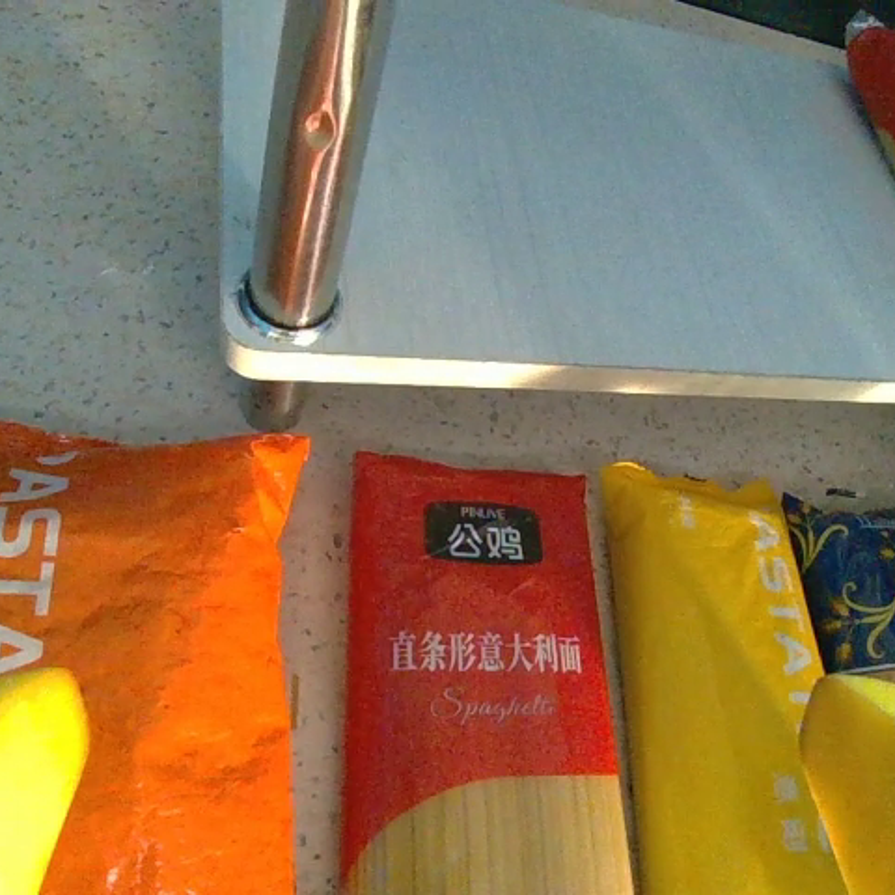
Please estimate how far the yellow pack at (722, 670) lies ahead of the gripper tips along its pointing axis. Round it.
Around 0.12 meters forward.
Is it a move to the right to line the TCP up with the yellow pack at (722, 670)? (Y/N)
Y.
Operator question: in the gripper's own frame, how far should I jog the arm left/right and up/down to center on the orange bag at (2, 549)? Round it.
It's 0.11 meters left and 0.03 meters down.
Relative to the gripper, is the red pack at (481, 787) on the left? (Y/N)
N.
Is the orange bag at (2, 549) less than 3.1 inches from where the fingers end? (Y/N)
N.
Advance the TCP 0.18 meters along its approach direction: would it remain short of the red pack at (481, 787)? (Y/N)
N.
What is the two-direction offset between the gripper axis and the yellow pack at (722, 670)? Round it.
Move 0.09 meters right and 0.10 meters down.
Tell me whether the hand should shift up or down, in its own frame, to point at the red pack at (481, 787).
Shift down.
